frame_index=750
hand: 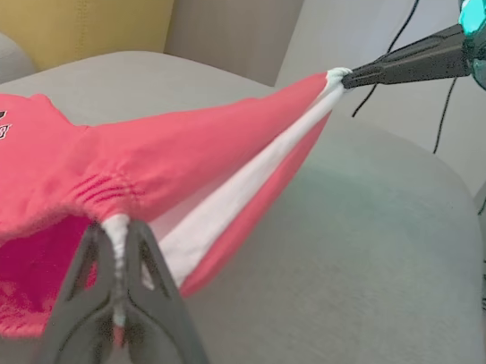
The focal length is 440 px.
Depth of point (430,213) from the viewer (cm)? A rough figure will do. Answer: The camera is separated from point (430,213) by 46 cm.
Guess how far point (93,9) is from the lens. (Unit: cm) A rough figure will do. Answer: The z-distance from the camera to point (93,9) is 67 cm.
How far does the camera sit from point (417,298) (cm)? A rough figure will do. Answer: The z-distance from the camera to point (417,298) is 36 cm.
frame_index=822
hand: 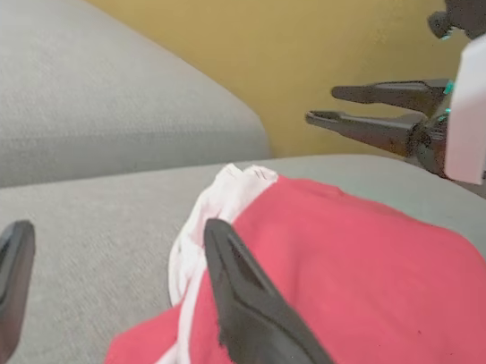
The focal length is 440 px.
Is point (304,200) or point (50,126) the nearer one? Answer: Looking at point (304,200) and point (50,126), the camera sits closer to point (304,200).
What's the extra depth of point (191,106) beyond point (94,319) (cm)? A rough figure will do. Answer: The distance from the camera to point (191,106) exceeds that to point (94,319) by 41 cm.
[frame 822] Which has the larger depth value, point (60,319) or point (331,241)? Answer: As for point (60,319) and point (331,241), the farther away is point (331,241).
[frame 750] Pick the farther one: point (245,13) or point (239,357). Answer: Between point (239,357) and point (245,13), the one that lies farther from the camera is point (245,13).
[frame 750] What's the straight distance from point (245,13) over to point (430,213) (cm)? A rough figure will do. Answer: The 3D distance between point (245,13) and point (430,213) comes to 57 cm.
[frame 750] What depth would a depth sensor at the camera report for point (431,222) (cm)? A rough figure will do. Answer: Looking through the camera, point (431,222) is about 45 cm away.
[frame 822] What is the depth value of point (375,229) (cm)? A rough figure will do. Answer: Seen from the camera, point (375,229) lies at a depth of 30 cm.
